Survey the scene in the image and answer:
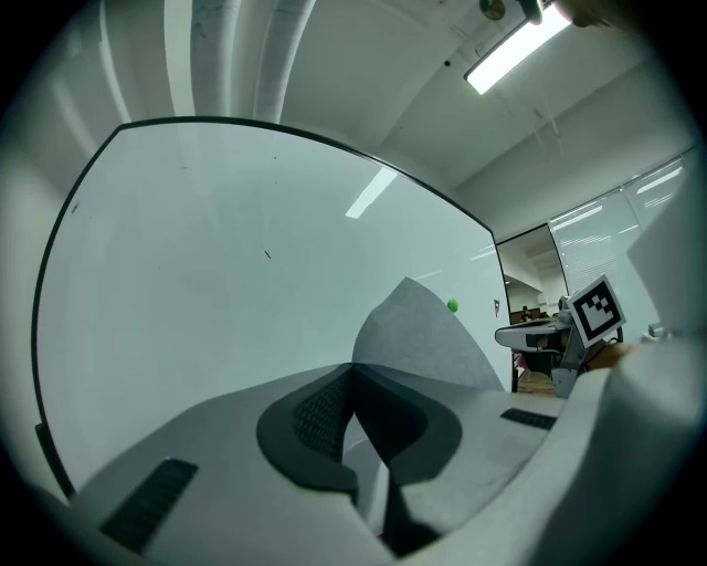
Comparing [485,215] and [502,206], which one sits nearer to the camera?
[502,206]

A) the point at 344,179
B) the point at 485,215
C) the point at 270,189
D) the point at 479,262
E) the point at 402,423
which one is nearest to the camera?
the point at 402,423

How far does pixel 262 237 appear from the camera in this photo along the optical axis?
0.18 m

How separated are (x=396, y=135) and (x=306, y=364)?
7.929 feet

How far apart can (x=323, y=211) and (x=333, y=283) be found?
0.354ft

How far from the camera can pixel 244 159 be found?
0.19m

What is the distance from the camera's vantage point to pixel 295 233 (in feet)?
0.67

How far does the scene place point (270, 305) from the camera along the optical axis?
17.3cm

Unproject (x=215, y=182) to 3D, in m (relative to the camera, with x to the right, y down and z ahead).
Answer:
(-0.185, -0.136, 0.166)

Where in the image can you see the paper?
(426,343)

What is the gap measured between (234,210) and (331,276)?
0.15 metres

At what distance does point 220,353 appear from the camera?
138 mm

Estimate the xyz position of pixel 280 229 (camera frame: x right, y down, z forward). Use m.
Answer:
(-0.093, -0.069, 0.196)

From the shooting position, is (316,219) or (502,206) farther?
(502,206)

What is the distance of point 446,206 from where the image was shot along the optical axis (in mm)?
418

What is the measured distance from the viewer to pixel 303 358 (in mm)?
175

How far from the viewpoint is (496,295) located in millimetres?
459

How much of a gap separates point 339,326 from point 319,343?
0.104ft
